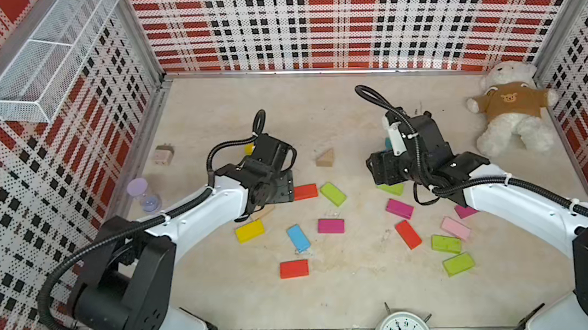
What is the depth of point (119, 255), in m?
0.475
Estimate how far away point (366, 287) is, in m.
0.841
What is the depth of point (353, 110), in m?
1.152
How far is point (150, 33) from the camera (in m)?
1.152
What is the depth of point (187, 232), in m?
0.494
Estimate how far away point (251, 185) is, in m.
0.637
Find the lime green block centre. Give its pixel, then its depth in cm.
(328, 190), 97.4 cm
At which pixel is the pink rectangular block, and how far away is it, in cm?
(451, 226), 91.6 cm
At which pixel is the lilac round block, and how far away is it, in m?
(134, 186), 0.892 m
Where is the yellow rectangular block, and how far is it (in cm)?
(250, 230), 91.4 cm
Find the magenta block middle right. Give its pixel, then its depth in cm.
(392, 205), 94.7 cm
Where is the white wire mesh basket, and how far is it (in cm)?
(30, 90), 69.3 cm
